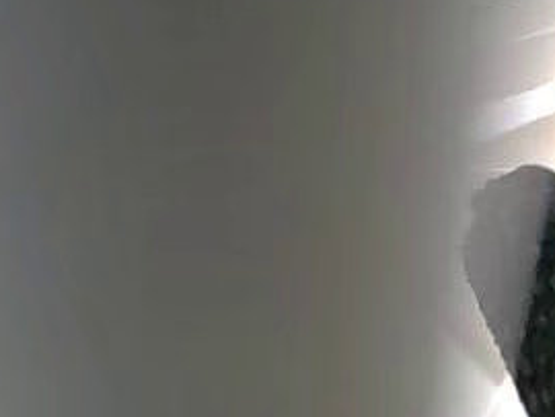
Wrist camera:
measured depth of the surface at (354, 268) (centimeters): 6.6
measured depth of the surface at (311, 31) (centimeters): 5.6
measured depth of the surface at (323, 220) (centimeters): 6.3
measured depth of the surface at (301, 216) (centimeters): 6.2
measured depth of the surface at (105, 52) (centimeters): 5.2
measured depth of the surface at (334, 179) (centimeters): 6.2
